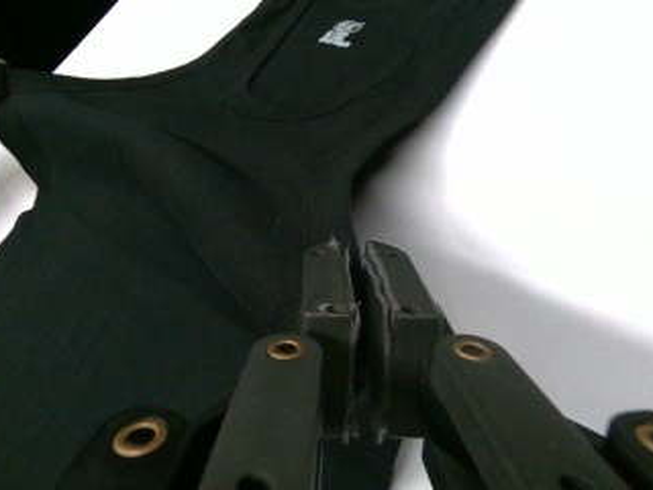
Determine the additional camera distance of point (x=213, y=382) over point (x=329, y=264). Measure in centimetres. 8.4
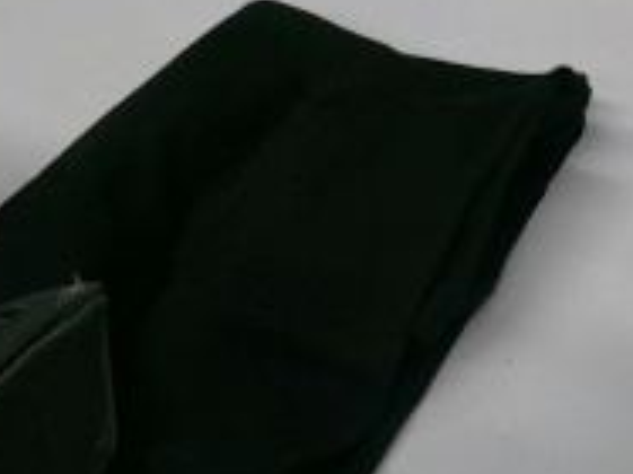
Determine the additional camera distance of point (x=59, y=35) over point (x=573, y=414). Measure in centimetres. 23.9
